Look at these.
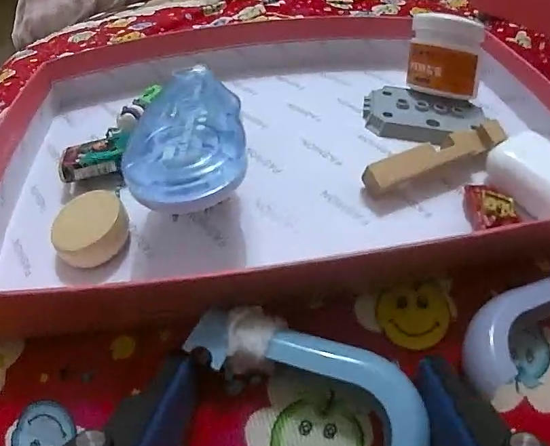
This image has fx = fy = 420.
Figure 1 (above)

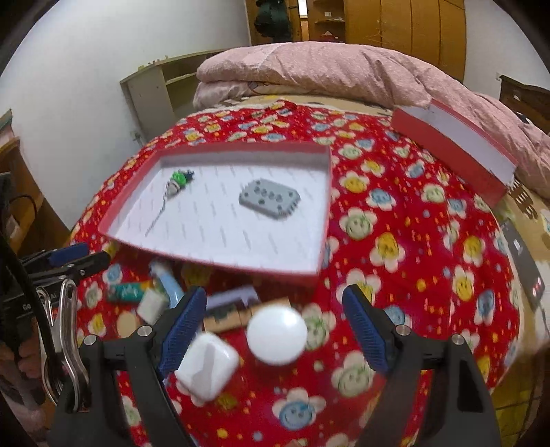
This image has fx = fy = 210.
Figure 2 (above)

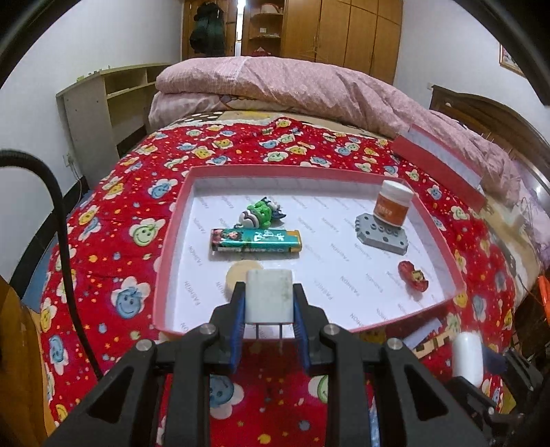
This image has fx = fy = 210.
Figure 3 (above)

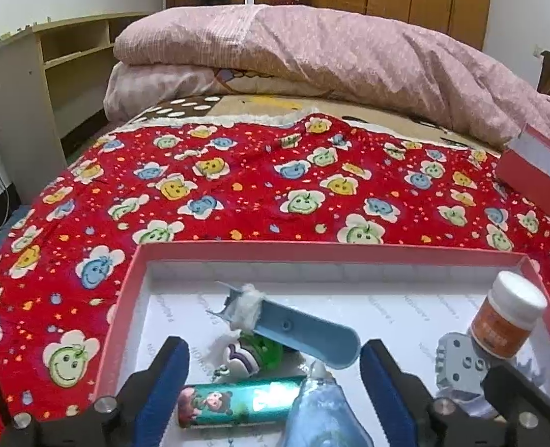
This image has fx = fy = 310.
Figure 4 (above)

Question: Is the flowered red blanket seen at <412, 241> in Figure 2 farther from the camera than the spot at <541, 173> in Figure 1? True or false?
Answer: true

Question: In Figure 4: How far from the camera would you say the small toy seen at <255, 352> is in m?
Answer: 0.141 metres

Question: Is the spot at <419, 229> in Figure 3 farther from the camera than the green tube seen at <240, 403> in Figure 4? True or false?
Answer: true

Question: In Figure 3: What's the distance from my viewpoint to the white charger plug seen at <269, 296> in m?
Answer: 0.104 metres

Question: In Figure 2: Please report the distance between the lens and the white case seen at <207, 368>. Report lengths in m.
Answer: 0.132 metres

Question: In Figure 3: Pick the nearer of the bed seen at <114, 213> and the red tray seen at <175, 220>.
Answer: the red tray

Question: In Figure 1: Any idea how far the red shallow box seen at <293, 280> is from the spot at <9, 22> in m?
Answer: 2.147 metres

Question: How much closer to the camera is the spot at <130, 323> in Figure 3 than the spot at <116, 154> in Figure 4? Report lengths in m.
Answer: 0.218 metres

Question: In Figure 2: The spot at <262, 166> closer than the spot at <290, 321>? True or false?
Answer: false

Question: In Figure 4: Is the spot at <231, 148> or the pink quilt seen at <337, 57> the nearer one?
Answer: the spot at <231, 148>

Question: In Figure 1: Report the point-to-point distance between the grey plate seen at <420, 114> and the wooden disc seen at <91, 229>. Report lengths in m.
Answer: 0.158 metres

